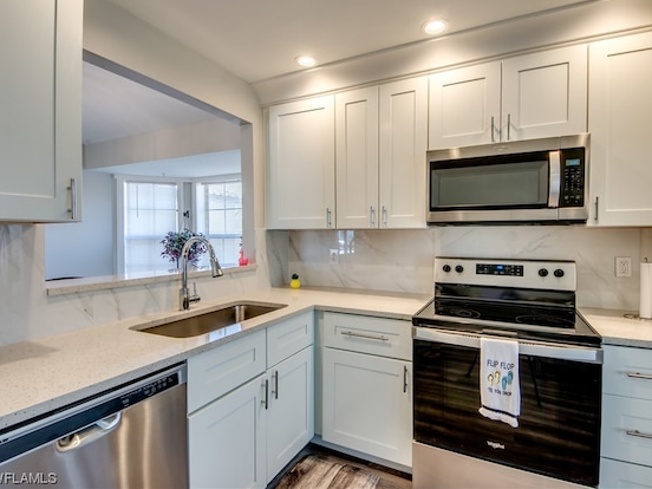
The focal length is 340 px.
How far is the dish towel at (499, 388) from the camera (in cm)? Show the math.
Endpoints: (500, 338), (499, 421)
Physical span ≈ 35.9 cm
Span in the image = sqrt((500 - 499)^2 + (421 - 338)^2) = 83 px
Depth = focal length * physical span / span in the image = 340 * 35.9 / 83 = 147.1 cm
